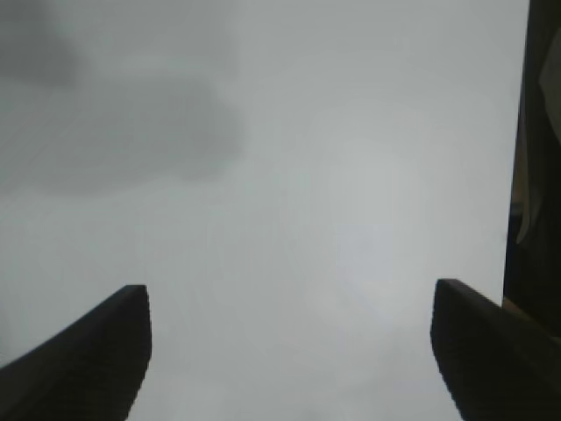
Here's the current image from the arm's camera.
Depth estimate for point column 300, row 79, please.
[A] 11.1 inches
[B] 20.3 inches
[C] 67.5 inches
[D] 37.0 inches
A
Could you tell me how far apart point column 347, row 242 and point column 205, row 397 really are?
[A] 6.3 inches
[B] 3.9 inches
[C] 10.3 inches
A
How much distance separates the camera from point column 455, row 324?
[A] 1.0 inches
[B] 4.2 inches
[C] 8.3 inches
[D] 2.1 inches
B
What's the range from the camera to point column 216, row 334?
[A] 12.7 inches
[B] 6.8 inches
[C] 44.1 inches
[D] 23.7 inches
A
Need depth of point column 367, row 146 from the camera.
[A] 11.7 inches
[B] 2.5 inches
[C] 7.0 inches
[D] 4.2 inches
A
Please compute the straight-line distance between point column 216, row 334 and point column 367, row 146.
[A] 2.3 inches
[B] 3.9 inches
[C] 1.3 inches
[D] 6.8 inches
D
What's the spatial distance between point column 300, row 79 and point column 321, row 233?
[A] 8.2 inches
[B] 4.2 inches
B
